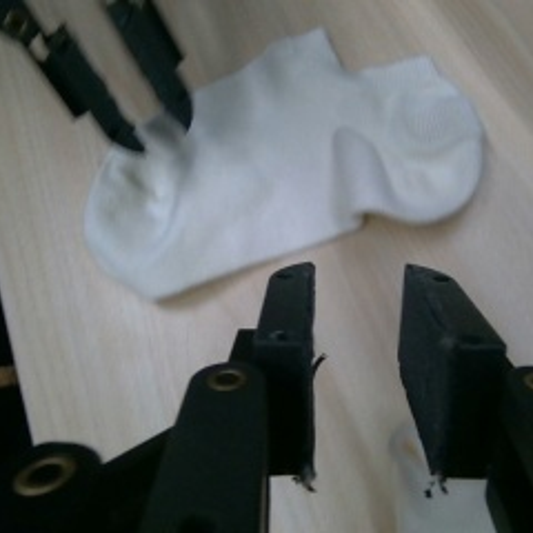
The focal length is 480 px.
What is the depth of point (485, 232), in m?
0.171
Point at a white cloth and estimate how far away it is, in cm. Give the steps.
Location: (318, 145)
Opposite edges: (86, 207), (465, 100)
Span in pixels = sqrt((465 - 86)^2 + (207 - 100)^2) = 394 px
Actual span ≈ 15.4 cm
Depth = focal length * actual span / span in pixels = 480 * 15.4 / 394 = 18.8 cm
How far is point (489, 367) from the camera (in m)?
0.074
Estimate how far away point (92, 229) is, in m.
0.189
